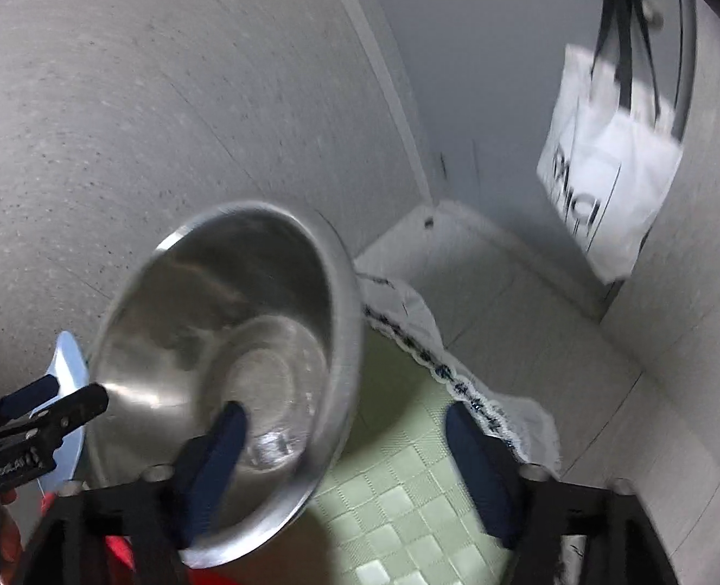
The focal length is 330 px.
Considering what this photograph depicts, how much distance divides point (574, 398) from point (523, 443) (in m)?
0.923

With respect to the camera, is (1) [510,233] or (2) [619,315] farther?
(1) [510,233]

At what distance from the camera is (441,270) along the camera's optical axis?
1.236m

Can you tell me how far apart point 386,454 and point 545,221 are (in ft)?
3.270

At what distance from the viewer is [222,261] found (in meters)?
0.224

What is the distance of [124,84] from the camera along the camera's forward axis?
0.518 m

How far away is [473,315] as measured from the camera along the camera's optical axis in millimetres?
1100

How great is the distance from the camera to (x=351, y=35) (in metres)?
0.766

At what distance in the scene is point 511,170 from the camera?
35.52 inches

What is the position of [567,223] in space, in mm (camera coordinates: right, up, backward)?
(445, 158, -616)

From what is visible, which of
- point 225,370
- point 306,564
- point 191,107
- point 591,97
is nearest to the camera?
point 306,564

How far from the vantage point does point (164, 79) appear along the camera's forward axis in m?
0.578

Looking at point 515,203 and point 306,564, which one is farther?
point 515,203

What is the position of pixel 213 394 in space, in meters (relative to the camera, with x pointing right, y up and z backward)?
(-0.111, -0.076, -0.230)

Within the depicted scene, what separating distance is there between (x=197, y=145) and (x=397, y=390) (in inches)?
33.15

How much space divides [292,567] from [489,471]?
6.37 inches

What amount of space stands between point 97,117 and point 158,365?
0.717 meters

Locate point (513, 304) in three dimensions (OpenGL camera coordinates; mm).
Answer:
(523, -31, -1069)

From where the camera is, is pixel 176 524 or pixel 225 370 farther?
pixel 225 370

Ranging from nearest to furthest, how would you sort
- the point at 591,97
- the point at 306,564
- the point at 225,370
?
the point at 306,564 → the point at 225,370 → the point at 591,97

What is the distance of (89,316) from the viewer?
79.7 cm

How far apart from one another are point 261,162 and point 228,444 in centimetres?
95.2

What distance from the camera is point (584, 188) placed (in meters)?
0.522
